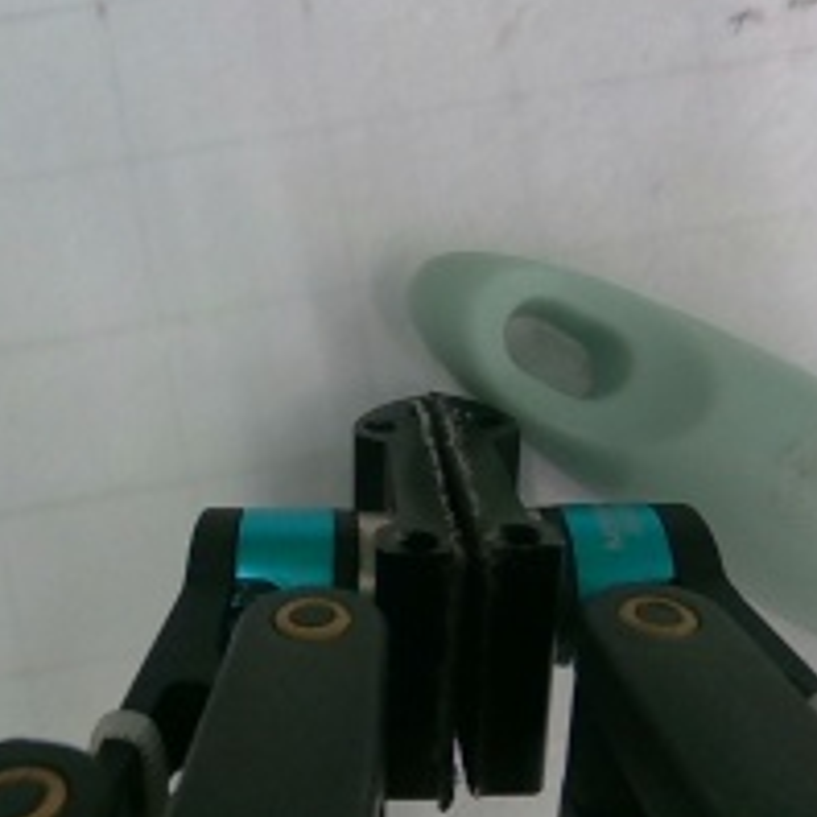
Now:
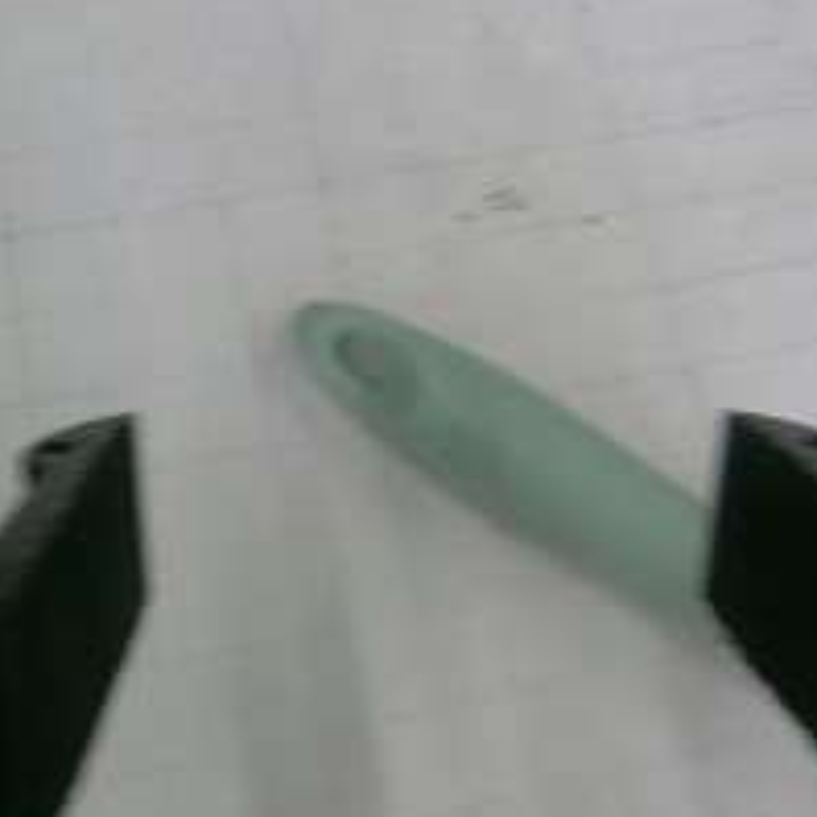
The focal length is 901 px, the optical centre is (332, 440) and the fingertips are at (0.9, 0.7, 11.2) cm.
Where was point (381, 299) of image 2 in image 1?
[583, 176]
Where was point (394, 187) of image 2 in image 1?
out of view
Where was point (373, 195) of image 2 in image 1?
out of view
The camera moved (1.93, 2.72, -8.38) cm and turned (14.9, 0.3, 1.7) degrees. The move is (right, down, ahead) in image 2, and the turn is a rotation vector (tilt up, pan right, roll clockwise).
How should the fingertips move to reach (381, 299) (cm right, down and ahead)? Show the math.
In image 1: (583, 176)
Lens distortion: small
Corrected for the turn = (583, 176) rotated by (-14.9, -0.3, -1.7) degrees = (564, 411)
Parallax in x = 564 − 381 = 183 px
Pixels from centre = 564 − 332 = 232 px
Depth = (focal length × move right − pixels from centre × move ahead) / parallax = (901 × 1.93 − 232 × (-8.38)) / 183 = (1738.93 − (-1944.16)) / 183 = 3683.09 / 183 = 20.1 cm
Right of the camera = (x − centre x) × depth / focal length = (381 − 332) × 20.1 / 901 = 1.1 cm
Down from the camera = (y − centre y) × depth / focal length = (299 − 440) × 20.1 / 901 = -3.1 cm
Offset = (right, down, depth) − fingertips = (1.1, -3.1, 20.1) − (0.9, 0.7, 11.2) = (0.2, -3.8, 8.9) cm
Would closing now pinch that exact spot? no
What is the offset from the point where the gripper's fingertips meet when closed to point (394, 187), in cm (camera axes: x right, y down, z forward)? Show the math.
In image 1: out of view, so can't triangulate
Depth ≈ 20.7 cm
Right of the camera = (x − centre x) × depth / focal length = (394 − 332) × 20.7 / 901 = 1.4 cm
Down from the camera = (y − centre y) × depth / focal length = (187 − 440) × 20.7 / 901 = -5.8 cm
Offset = (right, down, depth) − fingertips = (1.4, -5.8, 20.7) − (0.9, 0.7, 11.2) = (0.5, -6.5, 9.5) cm
Would closing now pinch that exact spot? no
